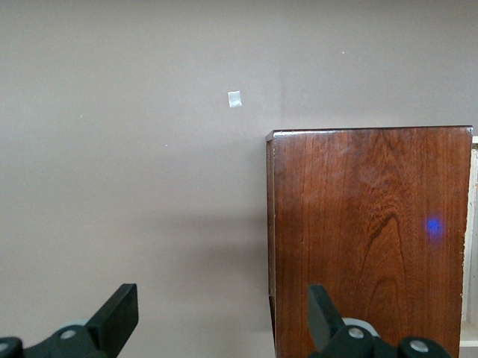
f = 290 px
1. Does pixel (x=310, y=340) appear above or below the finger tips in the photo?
below
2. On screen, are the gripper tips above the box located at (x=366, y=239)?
no
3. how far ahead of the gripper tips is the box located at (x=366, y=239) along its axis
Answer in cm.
22 centimetres
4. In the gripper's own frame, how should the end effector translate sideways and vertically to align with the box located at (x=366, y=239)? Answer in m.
right: 0.18 metres; down: 0.03 metres
